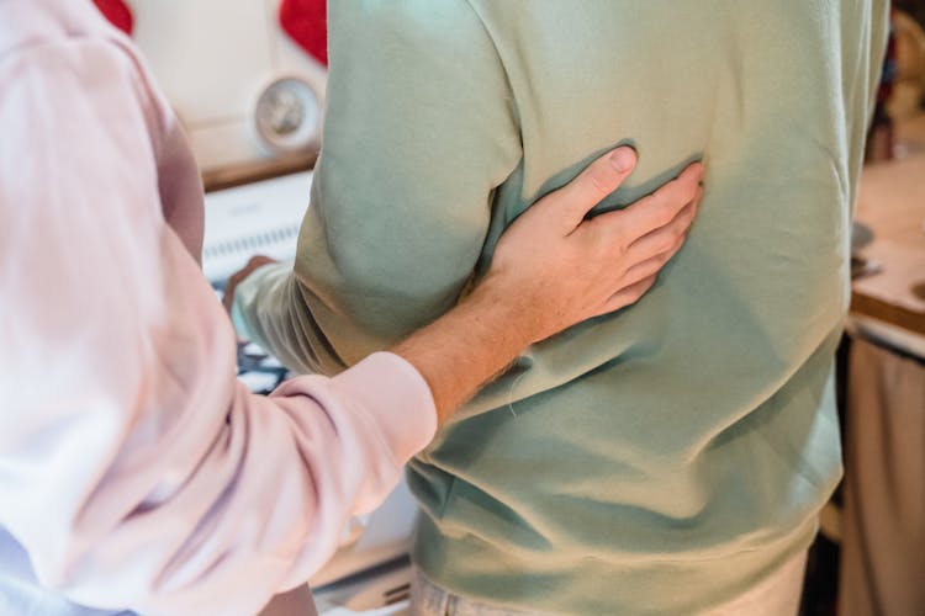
How far from the camera would you say the cuff of sleeve at (394, 402) is, in millimeters? Tell me briefly. It's about 1090 mm away.
How much length does the cuff of sleeve at (394, 402) have, in millimeters? Tell me briefly. About 82 mm.
